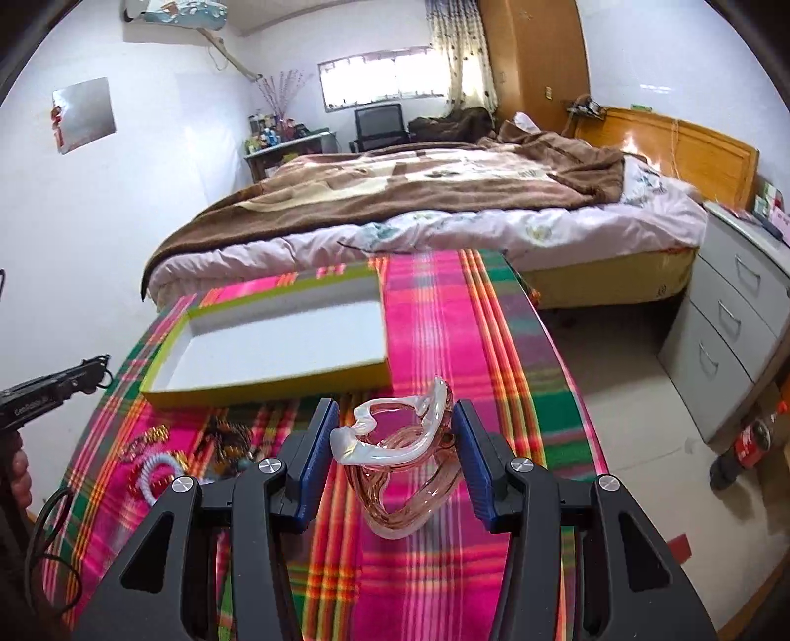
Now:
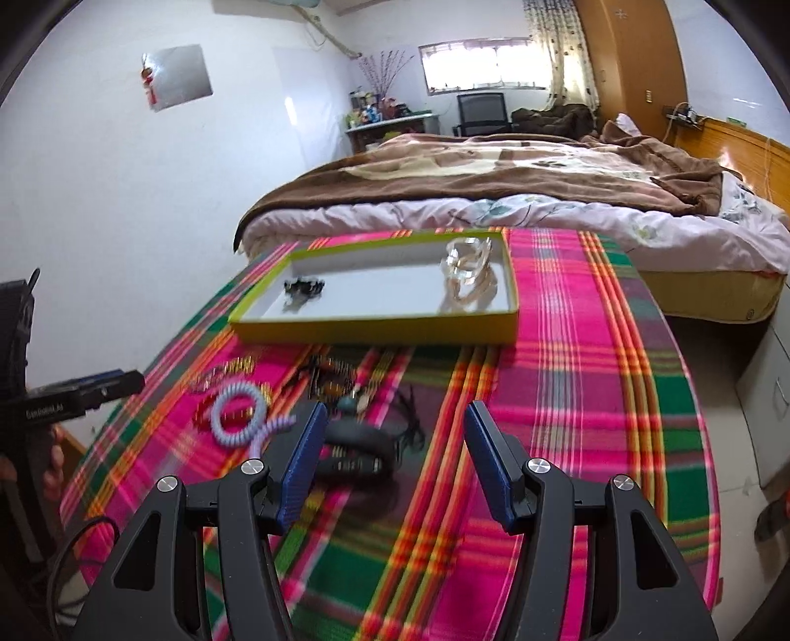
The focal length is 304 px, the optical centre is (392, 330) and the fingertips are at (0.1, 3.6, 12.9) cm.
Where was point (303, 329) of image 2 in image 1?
[203, 395]
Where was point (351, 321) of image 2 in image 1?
[239, 387]
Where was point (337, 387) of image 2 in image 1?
[237, 449]
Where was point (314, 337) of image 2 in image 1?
[214, 401]
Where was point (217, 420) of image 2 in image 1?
[147, 488]
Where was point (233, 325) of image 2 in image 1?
[145, 394]
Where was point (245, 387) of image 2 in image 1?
[163, 456]
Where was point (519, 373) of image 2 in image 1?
[395, 415]
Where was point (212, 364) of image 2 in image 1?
[133, 433]
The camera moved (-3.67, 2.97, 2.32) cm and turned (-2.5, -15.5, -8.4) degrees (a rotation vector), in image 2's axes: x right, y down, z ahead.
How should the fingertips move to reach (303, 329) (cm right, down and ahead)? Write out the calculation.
Same point in image 1: (203, 395)
Lens distortion: too large to triangulate
Depth by eye ~ 26.4 cm
Right of the camera ~ -8.0 cm
Down from the camera ~ -0.1 cm
Offset = (right, down, depth) - fingertips = (-8.0, -0.1, 26.4) - (0.1, 3.6, 12.9) = (-8.1, -3.7, 13.5) cm
Between the fingers? no
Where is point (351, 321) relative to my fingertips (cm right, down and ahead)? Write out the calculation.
Same point in image 1: (239, 387)
Lens distortion: too large to triangulate
Depth by eye ~ 24.3 cm
Right of the camera = (x - centre x) * depth / focal length = (351 - 392) * 24.3 / 304 = -3.3 cm
Down from the camera = (y - centre y) * depth / focal length = (321 - 330) * 24.3 / 304 = -0.7 cm
Offset = (right, down, depth) - fingertips = (-3.3, -0.7, 24.3) - (0.1, 3.6, 12.9) = (-3.4, -4.3, 11.4) cm
Between the fingers? no
